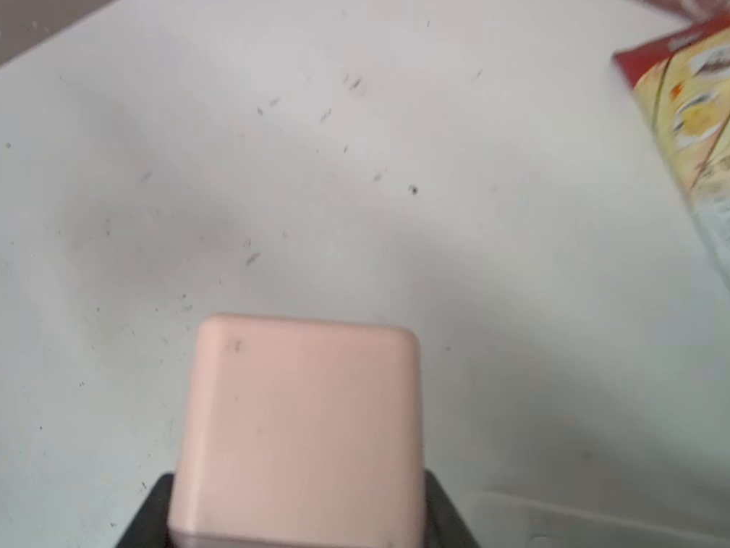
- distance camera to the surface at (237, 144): 12.7 in
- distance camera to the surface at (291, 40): 14.8 in
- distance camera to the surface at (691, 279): 11.6 in
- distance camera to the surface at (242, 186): 12.1 in
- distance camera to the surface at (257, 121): 13.1 in
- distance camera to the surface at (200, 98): 13.4 in
